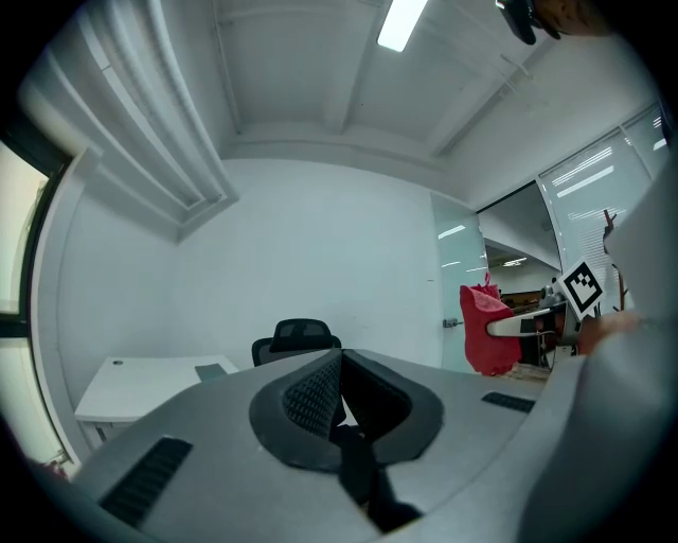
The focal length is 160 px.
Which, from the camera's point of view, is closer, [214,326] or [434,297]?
[214,326]

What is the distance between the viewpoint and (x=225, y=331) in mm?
1015

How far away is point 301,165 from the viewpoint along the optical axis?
1.403 metres

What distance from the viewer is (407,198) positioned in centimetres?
159.8

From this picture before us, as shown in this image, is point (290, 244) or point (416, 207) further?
point (416, 207)

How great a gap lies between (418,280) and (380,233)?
22.66 inches

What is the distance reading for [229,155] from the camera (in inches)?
53.18

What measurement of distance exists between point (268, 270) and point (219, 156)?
4.795 ft

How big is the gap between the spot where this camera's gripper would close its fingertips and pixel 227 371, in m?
1.044

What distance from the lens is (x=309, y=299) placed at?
120.2 centimetres

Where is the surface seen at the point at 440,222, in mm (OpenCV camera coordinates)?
(1141, -555, 1618)

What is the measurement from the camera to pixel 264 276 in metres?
1.160

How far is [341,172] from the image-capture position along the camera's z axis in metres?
1.482

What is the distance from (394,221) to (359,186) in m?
0.497

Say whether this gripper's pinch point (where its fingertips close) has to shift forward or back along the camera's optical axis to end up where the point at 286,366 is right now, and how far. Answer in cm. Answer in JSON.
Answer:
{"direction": "back", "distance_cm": 2.9}

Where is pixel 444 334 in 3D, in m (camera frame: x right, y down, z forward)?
(1.039, 0.642, 1.374)

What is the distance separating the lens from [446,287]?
1.476 meters

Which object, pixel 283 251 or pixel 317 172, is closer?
pixel 283 251

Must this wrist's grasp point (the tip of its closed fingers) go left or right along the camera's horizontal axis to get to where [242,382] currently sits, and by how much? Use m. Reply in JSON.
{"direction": "left", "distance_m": 0.055}

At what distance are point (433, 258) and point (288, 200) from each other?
1522 mm

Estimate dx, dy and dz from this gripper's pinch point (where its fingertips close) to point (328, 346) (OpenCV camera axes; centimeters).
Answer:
(-7.5, 38.9, 77.0)

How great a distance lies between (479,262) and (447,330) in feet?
3.217

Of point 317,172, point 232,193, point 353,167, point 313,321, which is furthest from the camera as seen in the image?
point 353,167

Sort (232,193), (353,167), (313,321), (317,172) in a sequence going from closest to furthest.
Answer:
(313,321), (232,193), (317,172), (353,167)

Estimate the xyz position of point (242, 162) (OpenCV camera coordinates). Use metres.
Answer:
(-0.995, -1.092, 1.285)

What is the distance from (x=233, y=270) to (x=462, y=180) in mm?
3151

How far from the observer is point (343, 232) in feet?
4.461
